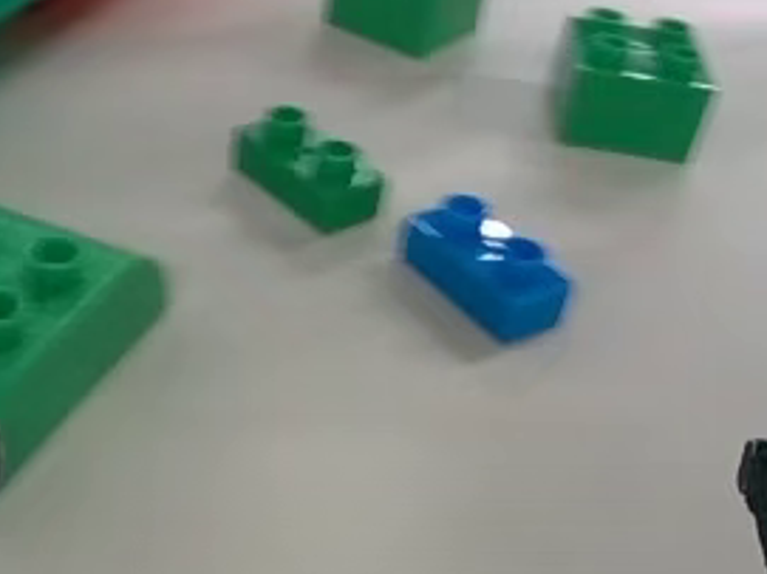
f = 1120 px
how wide the small block located at (499, 275) is (millimetres)? A rough figure will do. Spell it out.
=> sixteen millimetres
When you look at this photo, can you tell me which of the two, the larger green block located at (1, 318) or the small block located at (499, 275), is positioned farther away from the camera that took it?
=> the small block
what is distance between the small block located at (499, 275) and the square green studded brick located at (629, 83)
Use millimetres. A rough figure will do. Spell it out.
=> eighty-one millimetres
If I'm looking through this camera, how far away is the square green studded brick located at (629, 83) (millimetres)? A rough figure will do. Spell it out.
=> two hundred forty-eight millimetres
